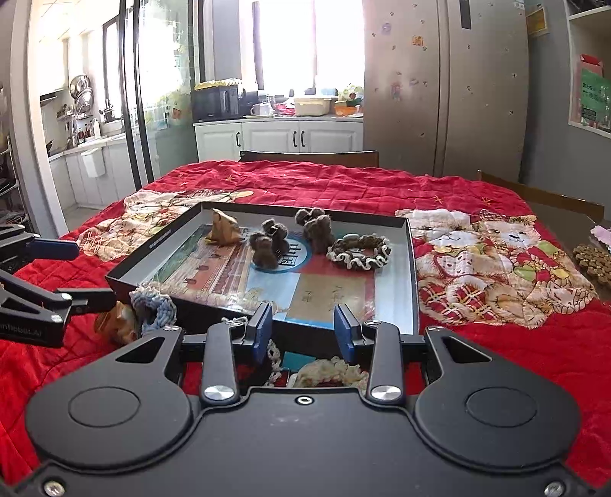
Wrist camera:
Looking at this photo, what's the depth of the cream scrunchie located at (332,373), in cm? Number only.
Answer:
19.4
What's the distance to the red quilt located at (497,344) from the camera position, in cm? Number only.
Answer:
21.1
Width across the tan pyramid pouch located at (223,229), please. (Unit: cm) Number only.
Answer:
4.0
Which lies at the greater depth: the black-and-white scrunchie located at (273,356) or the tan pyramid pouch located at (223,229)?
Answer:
tan pyramid pouch
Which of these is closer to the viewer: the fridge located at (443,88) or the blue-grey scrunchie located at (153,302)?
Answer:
blue-grey scrunchie
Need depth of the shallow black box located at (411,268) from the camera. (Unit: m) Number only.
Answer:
0.282
